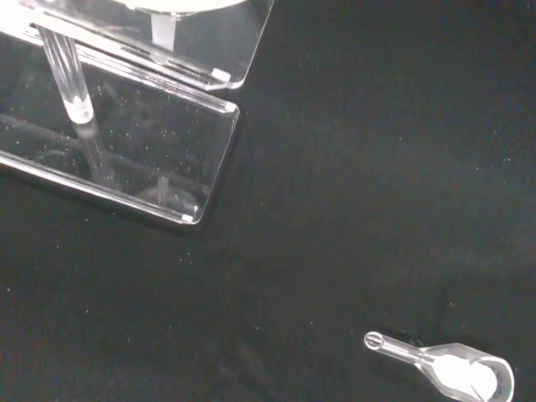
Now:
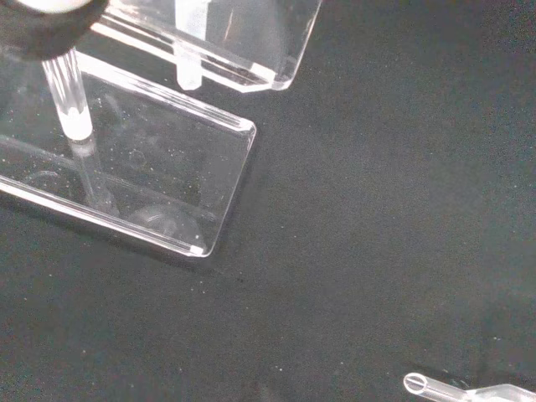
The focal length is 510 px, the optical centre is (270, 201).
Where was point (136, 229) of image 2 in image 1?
[133, 200]
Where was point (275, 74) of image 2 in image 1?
[230, 76]
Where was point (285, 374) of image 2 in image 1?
[261, 332]
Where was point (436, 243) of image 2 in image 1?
[401, 219]
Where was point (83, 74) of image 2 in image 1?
[83, 65]
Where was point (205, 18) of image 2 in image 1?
[174, 33]
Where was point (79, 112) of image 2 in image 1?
[82, 99]
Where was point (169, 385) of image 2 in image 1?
[160, 337]
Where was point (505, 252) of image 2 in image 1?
[464, 228]
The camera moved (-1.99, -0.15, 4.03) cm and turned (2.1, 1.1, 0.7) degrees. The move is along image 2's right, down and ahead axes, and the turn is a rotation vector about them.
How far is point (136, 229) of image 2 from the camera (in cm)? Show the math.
Match in image 1: (133, 200)
Lens distortion: small
Without the rotation = (133, 200) rotated by (-2.1, -1.1, -0.7) degrees = (122, 220)
Shift in x = 122 - 136 = -14 px
Pixels from centre = 122 - 270 = -148 px
Depth = (focal length × move right - pixels from centre × move ahead) / shift = (510 × (-1.99) - (-148) × 4.03) / (-14) = (-1014.9 - (-596.44)) / (-14) = -418.46 / (-14) = 29.9 cm
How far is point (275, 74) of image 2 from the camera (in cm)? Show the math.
Match in image 1: (230, 76)
Lens distortion: small
Without the rotation = (230, 76) rotated by (-2.1, -1.1, -0.7) degrees = (219, 96)
Shift in x = 219 - 275 = -56 px
Pixels from centre = 219 - 270 = -51 px
Depth = (focal length × move right - pixels from centre × move ahead) / shift = (510 × (-1.99) - (-51) × 4.03) / (-56) = (-1014.9 - (-205.53)) / (-56) = -809.37 / (-56) = 14.5 cm
